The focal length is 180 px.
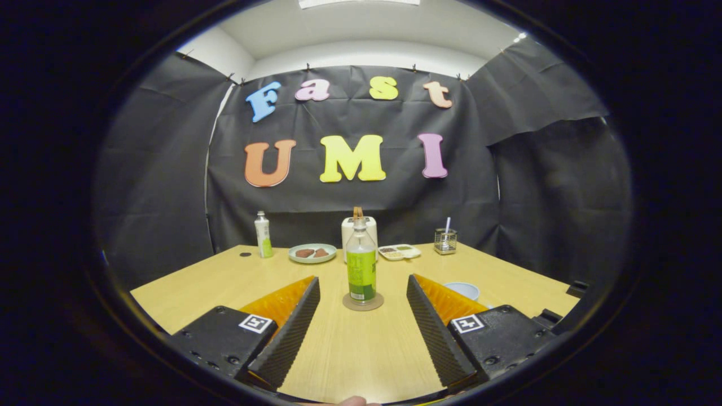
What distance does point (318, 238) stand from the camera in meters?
0.86

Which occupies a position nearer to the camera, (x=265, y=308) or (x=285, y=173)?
(x=265, y=308)

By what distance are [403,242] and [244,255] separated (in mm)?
755

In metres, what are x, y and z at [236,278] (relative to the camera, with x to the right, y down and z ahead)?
(-0.388, 0.247, 0.396)

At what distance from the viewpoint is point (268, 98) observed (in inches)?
31.93

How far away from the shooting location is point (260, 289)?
1.200ft

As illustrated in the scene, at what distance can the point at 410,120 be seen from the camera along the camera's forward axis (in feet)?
2.95

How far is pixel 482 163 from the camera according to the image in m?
0.94

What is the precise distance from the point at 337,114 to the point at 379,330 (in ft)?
3.48

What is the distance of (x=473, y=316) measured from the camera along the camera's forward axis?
0.210 feet

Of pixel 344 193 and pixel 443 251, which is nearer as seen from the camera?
pixel 443 251

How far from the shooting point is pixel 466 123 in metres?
0.94

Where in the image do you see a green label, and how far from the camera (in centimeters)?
(361, 265), 33.6 centimeters

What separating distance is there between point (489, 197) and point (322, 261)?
101.6 centimetres

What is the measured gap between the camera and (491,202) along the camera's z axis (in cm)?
93.0

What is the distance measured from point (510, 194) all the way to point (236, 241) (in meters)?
1.60

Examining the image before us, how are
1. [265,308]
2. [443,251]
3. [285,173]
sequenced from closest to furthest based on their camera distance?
[265,308], [443,251], [285,173]

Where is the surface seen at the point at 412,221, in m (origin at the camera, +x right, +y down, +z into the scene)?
(0.237, 0.088, 0.909)
